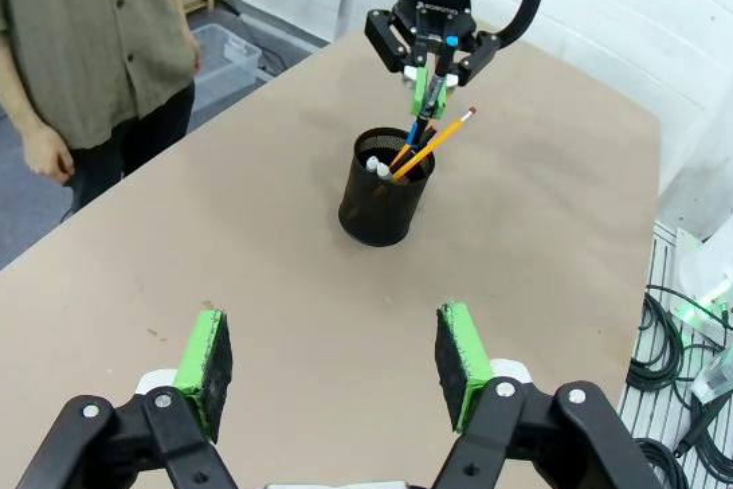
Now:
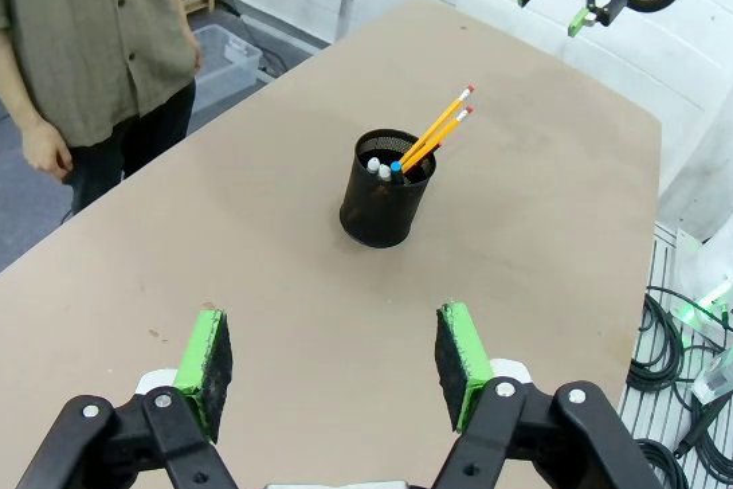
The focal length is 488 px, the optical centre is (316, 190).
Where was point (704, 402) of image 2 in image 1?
[703, 401]
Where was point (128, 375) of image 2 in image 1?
[127, 375]
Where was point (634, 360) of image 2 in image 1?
[634, 359]
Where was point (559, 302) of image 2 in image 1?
[558, 302]
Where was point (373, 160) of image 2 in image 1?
[372, 159]
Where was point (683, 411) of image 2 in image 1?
[683, 410]
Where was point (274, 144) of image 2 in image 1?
[273, 143]
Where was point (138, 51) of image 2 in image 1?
[137, 52]
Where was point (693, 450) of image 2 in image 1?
[693, 449]
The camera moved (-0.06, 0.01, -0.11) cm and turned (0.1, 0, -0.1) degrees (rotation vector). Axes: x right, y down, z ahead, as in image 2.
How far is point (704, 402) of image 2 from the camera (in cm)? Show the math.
In image 1: (703, 401)
Lens distortion: too large to triangulate
Depth by eye ≈ 51.6 cm
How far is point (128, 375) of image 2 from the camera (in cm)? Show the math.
In image 1: (127, 375)
Lens distortion: too large to triangulate
Depth by eye ≈ 38.2 cm
